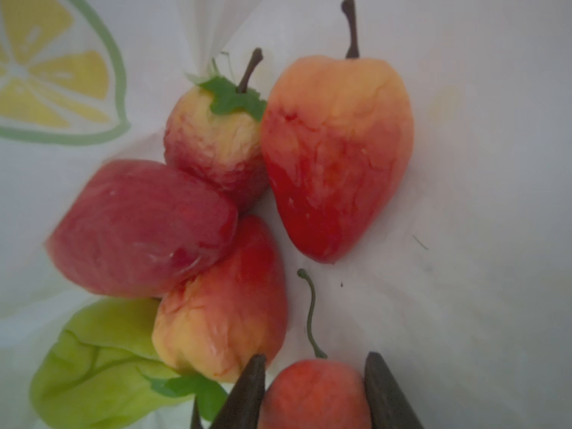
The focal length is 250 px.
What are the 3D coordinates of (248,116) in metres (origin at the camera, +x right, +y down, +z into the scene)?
(-0.016, -0.039, 0.109)

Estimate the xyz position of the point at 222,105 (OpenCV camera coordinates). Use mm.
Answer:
(-27, -44, 110)

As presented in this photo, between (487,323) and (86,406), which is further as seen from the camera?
(86,406)

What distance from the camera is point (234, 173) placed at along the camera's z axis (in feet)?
0.366

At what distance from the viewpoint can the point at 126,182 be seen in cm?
9.6

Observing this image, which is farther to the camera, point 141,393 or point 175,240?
point 141,393

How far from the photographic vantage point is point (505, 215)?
0.270 ft

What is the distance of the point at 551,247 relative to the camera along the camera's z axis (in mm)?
75

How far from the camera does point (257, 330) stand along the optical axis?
102 millimetres

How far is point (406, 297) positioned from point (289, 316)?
0.053m

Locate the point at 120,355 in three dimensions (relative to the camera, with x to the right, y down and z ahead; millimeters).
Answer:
(-76, 61, 119)

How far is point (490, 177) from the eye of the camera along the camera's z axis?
86 mm

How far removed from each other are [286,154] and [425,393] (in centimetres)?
9.0

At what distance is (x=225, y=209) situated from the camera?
0.107 m

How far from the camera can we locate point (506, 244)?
3.19 inches

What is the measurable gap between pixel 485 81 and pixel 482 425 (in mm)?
108

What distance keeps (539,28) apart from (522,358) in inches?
4.03

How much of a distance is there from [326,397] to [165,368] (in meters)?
0.077

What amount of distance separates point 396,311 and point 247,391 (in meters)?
0.058

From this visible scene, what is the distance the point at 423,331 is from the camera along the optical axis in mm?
89

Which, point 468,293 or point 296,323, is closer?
point 468,293
